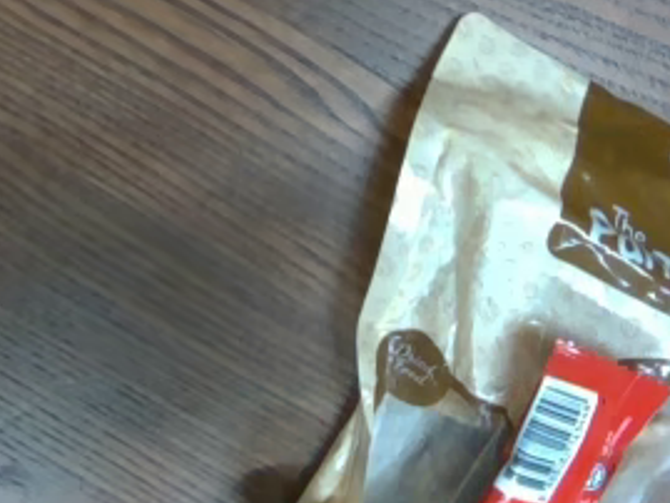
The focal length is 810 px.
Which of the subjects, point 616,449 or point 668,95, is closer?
point 616,449

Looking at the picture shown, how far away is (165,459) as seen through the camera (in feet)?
0.84

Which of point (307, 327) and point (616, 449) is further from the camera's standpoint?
point (307, 327)

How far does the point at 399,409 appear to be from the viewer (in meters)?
0.24

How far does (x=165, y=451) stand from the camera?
0.26m

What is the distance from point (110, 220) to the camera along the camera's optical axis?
9.51 inches

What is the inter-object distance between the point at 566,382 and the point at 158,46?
0.15 m

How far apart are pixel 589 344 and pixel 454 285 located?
1.48 inches

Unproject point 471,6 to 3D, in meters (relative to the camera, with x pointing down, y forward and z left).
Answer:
(-0.073, 0.241, -0.040)

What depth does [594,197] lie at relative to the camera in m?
0.23

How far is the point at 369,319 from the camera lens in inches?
9.32

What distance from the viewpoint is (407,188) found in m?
0.23

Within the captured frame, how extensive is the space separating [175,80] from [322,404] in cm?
11.0

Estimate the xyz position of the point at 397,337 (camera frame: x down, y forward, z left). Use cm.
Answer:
(2.4, 23.4, -1.7)

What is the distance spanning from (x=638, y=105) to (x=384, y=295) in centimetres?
9.7

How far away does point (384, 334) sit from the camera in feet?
0.77

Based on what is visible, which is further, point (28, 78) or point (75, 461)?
point (75, 461)

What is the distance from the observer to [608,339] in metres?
0.22

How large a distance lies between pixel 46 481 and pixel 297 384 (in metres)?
0.09

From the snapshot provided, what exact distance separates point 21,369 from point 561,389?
15.8 cm

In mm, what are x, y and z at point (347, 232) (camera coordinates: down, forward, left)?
(-6, 249, -3)
